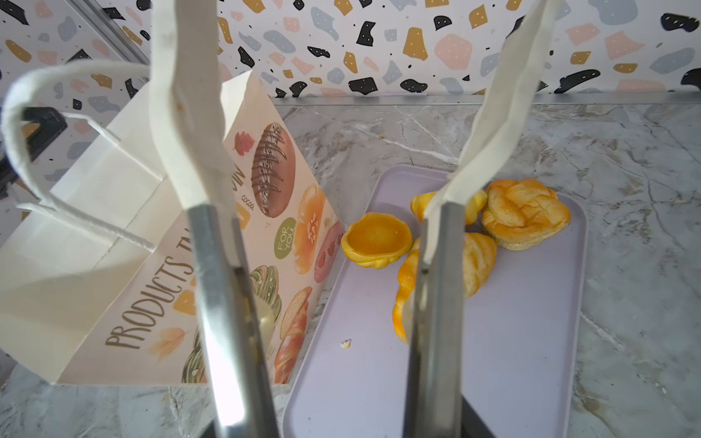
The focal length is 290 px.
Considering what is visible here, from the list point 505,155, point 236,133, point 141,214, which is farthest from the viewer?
point 141,214

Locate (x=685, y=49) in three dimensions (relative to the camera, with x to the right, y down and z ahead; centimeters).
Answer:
(43.4, -20.5, 37.6)

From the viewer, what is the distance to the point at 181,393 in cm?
39.3

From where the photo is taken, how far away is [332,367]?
35.3cm

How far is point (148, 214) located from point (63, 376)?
15.2cm

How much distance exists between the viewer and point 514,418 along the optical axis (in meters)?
0.288

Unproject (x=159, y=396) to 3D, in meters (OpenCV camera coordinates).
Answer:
(-0.269, 0.234, 0.400)

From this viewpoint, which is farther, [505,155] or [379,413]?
[379,413]

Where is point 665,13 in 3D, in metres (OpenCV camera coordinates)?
(0.383, -0.234, 0.352)

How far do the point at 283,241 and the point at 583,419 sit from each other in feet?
1.085

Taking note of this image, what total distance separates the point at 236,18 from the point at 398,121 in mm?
347

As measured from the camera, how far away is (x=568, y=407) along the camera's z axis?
27.4cm

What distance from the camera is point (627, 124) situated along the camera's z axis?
0.395 meters

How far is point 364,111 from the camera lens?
0.542 meters

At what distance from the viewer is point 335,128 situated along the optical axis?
54.1cm

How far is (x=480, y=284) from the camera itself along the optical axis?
0.306 metres

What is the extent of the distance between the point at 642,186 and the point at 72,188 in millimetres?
594

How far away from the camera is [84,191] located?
9.01 inches

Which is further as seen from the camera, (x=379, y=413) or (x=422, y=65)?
(x=422, y=65)

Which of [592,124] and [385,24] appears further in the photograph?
[385,24]

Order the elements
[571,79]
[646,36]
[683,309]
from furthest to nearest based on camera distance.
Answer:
1. [571,79]
2. [646,36]
3. [683,309]

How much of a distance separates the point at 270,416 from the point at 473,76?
0.554 m

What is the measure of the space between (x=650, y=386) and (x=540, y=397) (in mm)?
97
